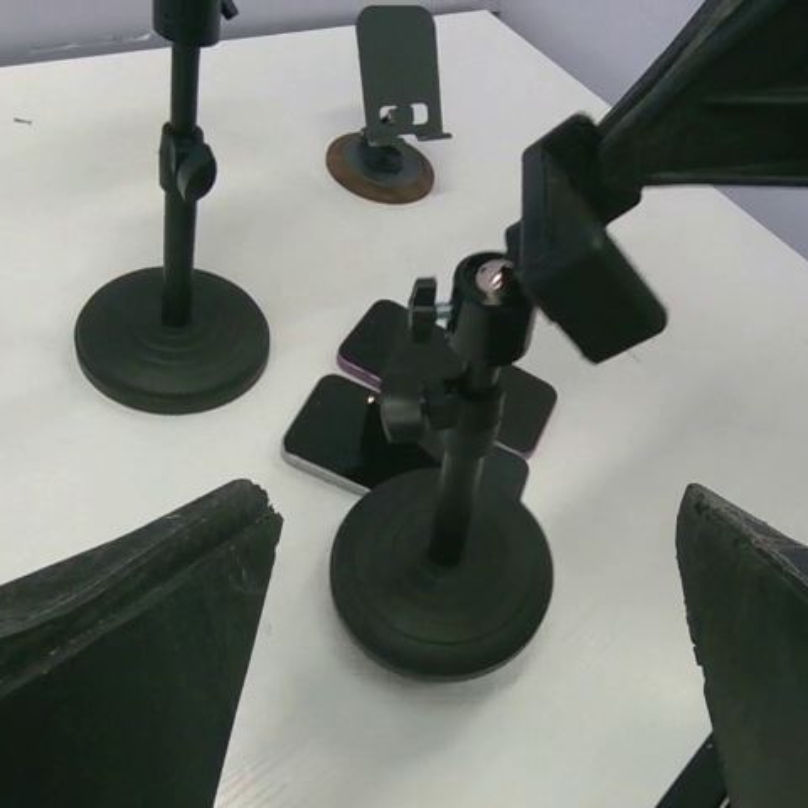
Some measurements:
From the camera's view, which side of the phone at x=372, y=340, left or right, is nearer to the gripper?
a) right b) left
a
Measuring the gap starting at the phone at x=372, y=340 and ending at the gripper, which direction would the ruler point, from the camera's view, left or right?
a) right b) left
a
